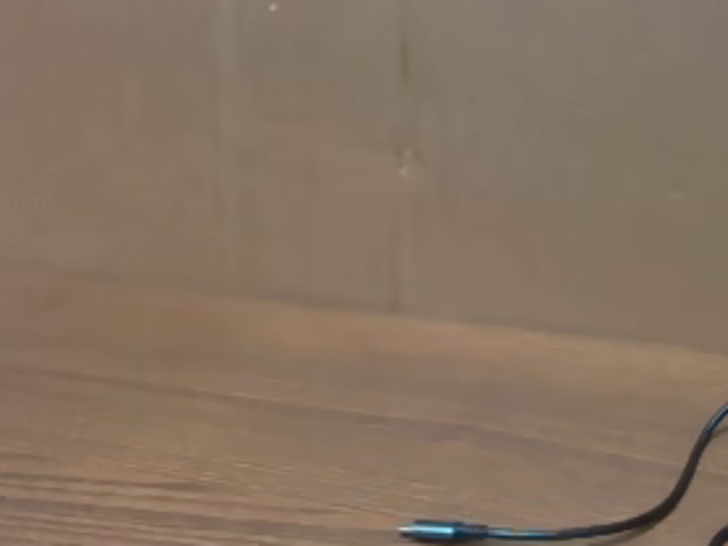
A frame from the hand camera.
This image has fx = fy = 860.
Depth reading at the brown cardboard wall near [428, 75]? Roughly is fine.
24 inches.
Which sits in front relative to the camera, the spot at pixel [54, 441] or the spot at pixel [531, 230]?
The spot at pixel [54, 441] is nearer the lens.
Is the spot at pixel [613, 280] more distant from the camera than 30 inches? (Y/N)
N
